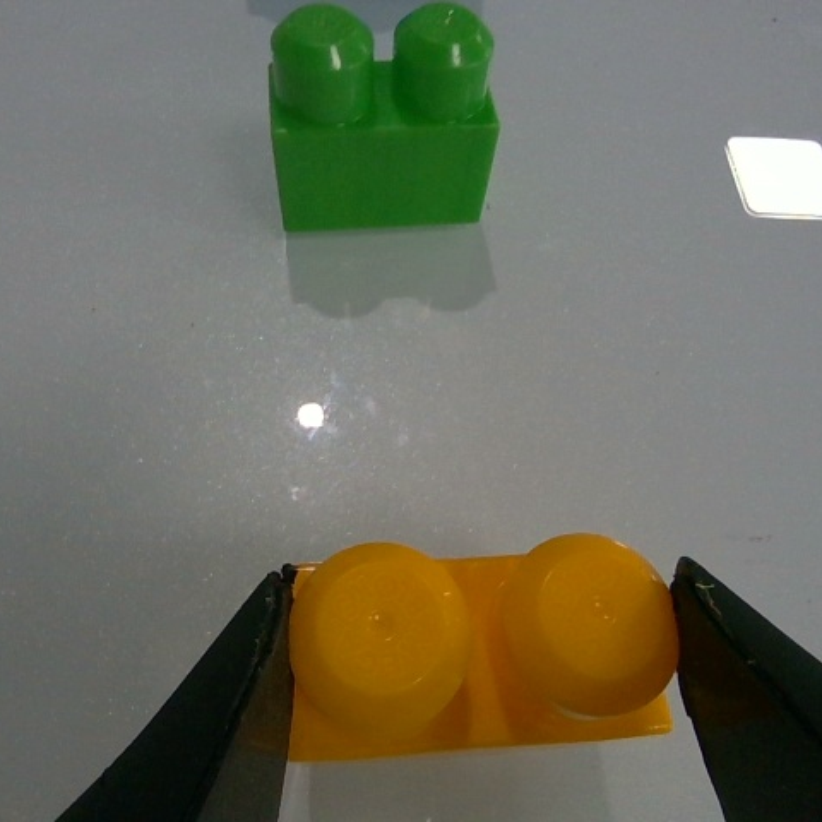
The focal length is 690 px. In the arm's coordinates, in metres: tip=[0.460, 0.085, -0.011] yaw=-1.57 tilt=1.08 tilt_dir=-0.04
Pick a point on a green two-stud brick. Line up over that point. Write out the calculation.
Green two-stud brick: pixel (387, 127)
Spot straight below the gripper: (459, 565)
Offset right in the picture ≈ -0.012 m
Offset up in the picture ≈ 0.130 m
Picture right, in the arm's axes = (cos(yaw), sin(yaw)) = (cos(-1.57), sin(-1.57)) = (0.001, -1.000)
Picture up, in the arm's axes = (-sin(yaw), cos(yaw)) = (1.000, 0.001)
Move = offset right × picture right + offset up × picture up = -0.012 × (0.001, -1.000) + 0.130 × (1.000, 0.001) = (0.130, 0.012) m
Target = tip + move = (0.460, 0.085) + (0.130, 0.012) = (0.590, 0.097) m
Distance to move = √(0.130² + 0.012²) = 0.131 m
Lined up already (within 0.02 m)? 0.131 ≥ 0.02, so no
